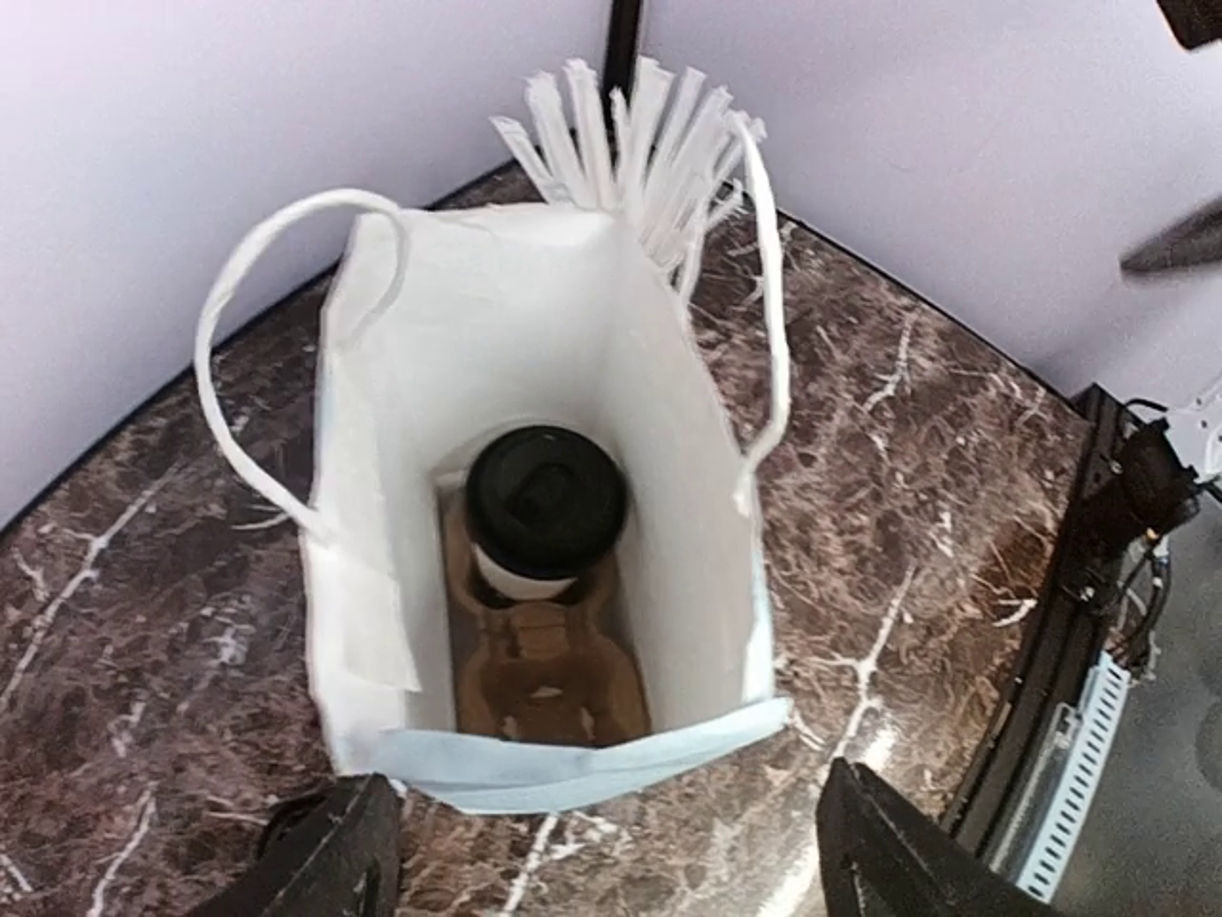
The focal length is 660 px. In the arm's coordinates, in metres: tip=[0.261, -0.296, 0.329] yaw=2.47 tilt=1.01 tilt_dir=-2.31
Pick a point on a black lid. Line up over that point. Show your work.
Black lid: at (545, 491)
Going straight down, the gripper lands at: (554, 840)
Error right in the image ≈ -0.011 m
Error up in the image ≈ 0.176 m
Image right, in the arm's axes = (cos(yaw), sin(yaw)) = (cos(2.47), sin(2.47)) = (-0.783, 0.622)
Image up, in the arm's axes = (-sin(yaw), cos(yaw)) = (-0.622, -0.783)
Move = error right × image right + error up × image up = -0.011 × (-0.783, 0.622) + 0.176 × (-0.622, -0.783) = (-0.101, -0.145) m
New position = tip + move = (0.261, -0.296) + (-0.101, -0.145) = (0.160, -0.441) m
Length of the move = √((-0.101)² + (-0.145)²) = 0.177 m
Lined up before moving (within 0.02 m)? 0.177 ≥ 0.02, so no
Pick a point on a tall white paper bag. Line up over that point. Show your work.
Tall white paper bag: at (482, 323)
Going straight down, the gripper lands at: (554, 840)
Error right in the image ≈ -0.044 m
Error up in the image ≈ 0.219 m
Image right, in the arm's axes = (cos(yaw), sin(yaw)) = (cos(2.47), sin(2.47)) = (-0.783, 0.622)
Image up, in the arm's axes = (-sin(yaw), cos(yaw)) = (-0.622, -0.783)
Move = error right × image right + error up × image up = -0.044 × (-0.783, 0.622) + 0.219 × (-0.622, -0.783) = (-0.102, -0.199) m
New position = tip + move = (0.261, -0.296) + (-0.102, -0.199) = (0.159, -0.495) m
Length of the move = √((-0.102)² + (-0.199)²) = 0.224 m
Lined up before moving (within 0.02 m)? 0.224 ≥ 0.02, so no
